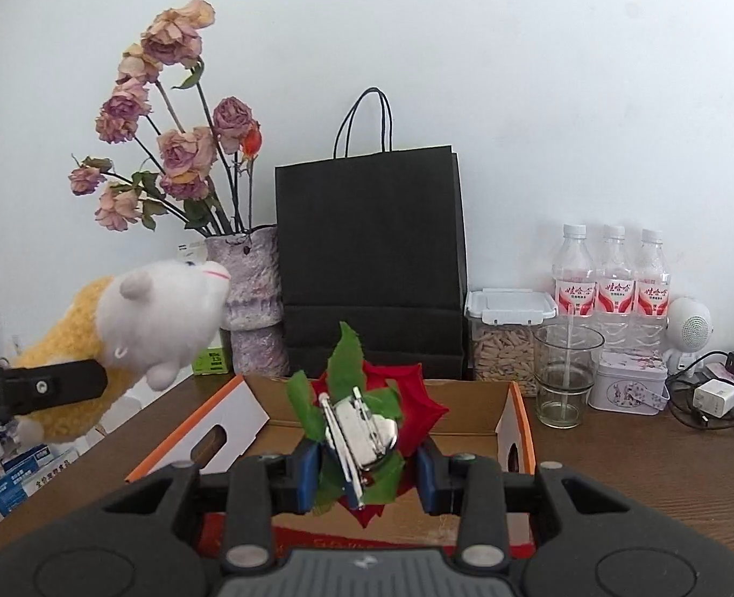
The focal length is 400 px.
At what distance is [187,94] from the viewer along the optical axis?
650mm

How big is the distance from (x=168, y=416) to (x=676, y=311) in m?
0.767

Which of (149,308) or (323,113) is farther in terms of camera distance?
(323,113)

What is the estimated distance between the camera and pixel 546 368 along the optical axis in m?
0.425

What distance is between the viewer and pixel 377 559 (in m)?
0.052

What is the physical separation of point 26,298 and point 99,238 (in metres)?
0.578

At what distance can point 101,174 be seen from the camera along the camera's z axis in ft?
1.772

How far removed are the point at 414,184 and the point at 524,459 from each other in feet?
1.096

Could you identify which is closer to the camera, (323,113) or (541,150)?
(541,150)

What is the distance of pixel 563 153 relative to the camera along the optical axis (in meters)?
0.502

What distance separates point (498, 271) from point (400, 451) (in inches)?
19.77

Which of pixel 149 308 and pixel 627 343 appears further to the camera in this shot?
pixel 627 343

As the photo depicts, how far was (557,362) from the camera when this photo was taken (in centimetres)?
40.7

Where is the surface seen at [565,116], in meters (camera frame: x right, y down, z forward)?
(0.283, -0.271, 0.485)

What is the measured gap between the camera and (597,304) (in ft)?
1.616

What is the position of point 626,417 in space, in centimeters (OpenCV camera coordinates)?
(33.2, 14.2, 41.4)

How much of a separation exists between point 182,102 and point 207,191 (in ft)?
1.050

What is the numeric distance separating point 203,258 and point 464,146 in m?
0.447

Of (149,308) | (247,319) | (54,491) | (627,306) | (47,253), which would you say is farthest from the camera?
(47,253)

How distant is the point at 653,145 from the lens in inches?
17.70

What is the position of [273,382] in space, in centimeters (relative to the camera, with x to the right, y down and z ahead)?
(-11.5, 10.1, 47.1)

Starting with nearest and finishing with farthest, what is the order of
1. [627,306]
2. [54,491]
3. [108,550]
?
1. [108,550]
2. [54,491]
3. [627,306]

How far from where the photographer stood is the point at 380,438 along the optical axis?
115 millimetres
